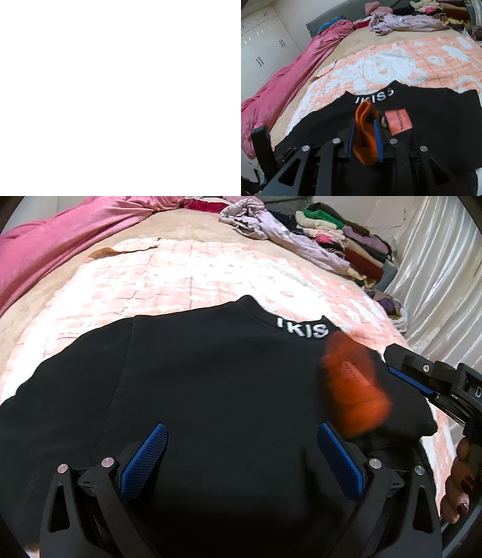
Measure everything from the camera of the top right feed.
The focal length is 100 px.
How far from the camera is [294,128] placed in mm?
279

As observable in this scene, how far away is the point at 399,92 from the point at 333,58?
591 mm

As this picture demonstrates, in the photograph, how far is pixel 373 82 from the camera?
0.30 m

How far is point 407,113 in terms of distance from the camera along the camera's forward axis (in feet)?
0.57

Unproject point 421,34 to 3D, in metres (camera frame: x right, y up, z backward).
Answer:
(0.359, 0.384, -0.431)

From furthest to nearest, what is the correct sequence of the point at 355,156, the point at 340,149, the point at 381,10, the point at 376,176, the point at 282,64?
the point at 282,64 > the point at 381,10 > the point at 355,156 > the point at 376,176 > the point at 340,149

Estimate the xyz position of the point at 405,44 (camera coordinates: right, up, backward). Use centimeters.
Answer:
(20.3, 24.6, -38.5)

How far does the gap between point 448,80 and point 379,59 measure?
26.1cm

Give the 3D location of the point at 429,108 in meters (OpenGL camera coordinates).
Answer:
(0.126, -0.021, -0.154)

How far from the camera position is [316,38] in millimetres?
1197

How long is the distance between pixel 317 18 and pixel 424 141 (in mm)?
2381

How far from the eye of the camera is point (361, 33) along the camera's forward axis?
0.93 meters

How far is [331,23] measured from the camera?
4.459 feet

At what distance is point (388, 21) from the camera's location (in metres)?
0.60

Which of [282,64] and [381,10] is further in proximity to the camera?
[282,64]

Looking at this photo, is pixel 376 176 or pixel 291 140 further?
pixel 291 140

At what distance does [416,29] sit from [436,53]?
35.4 centimetres

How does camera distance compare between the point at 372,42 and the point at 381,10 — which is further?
the point at 381,10

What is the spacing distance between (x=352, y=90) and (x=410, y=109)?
18.8 cm

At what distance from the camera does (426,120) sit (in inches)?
5.76

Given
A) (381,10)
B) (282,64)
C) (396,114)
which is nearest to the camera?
(396,114)

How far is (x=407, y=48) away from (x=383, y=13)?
67.2 cm

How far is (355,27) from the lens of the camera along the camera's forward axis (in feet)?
4.24
